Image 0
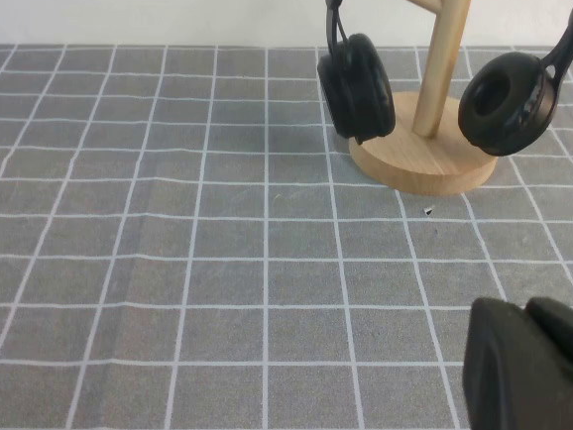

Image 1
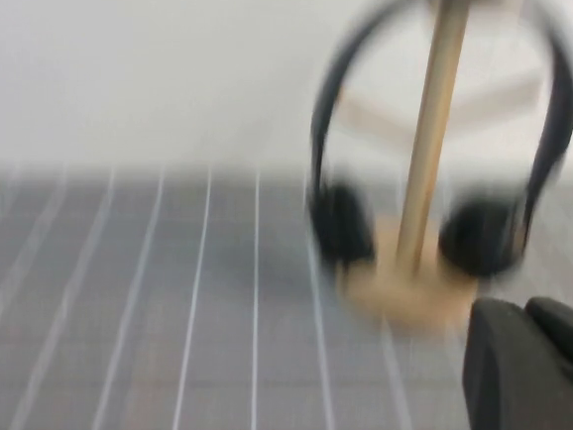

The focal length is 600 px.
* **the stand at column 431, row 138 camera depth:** 413 mm.
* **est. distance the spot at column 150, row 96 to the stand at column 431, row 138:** 298 mm.
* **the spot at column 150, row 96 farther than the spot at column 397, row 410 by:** 223 mm.
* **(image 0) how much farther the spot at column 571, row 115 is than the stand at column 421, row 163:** 100 mm.
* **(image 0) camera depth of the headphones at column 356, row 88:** 424 mm.
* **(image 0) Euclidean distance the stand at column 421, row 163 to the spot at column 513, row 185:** 80 mm.
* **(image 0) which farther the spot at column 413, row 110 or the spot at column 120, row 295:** The spot at column 413, row 110.
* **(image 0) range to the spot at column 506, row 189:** 467 mm.
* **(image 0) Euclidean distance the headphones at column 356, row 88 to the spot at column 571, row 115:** 245 mm.
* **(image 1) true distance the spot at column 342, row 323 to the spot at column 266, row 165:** 239 mm.
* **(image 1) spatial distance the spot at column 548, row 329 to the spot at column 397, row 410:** 284 mm.
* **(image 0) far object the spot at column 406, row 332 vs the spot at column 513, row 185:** The spot at column 513, row 185.
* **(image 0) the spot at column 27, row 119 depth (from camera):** 523 mm.
